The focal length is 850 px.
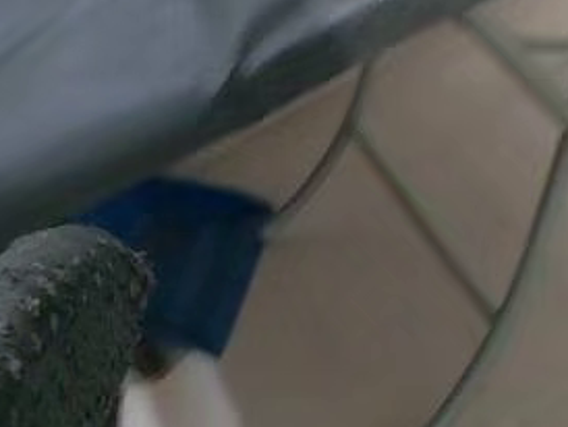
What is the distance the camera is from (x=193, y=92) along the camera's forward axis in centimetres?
22.4

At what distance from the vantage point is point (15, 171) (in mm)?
231

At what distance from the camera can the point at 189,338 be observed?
1095mm

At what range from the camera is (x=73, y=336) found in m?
0.082

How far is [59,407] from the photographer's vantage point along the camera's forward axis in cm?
7.8

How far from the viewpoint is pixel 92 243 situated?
92 mm

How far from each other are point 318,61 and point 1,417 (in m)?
0.173

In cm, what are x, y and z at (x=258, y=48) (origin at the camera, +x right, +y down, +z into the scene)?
(-0.7, -4.4, 22.7)

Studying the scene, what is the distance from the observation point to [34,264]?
8.3cm

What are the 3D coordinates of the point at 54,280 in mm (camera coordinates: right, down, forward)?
(-22, 6, 81)

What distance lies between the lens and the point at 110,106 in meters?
0.231

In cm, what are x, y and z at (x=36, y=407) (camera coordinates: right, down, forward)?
(-2.1, 1.6, 7.3)

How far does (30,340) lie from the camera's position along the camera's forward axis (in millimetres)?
74
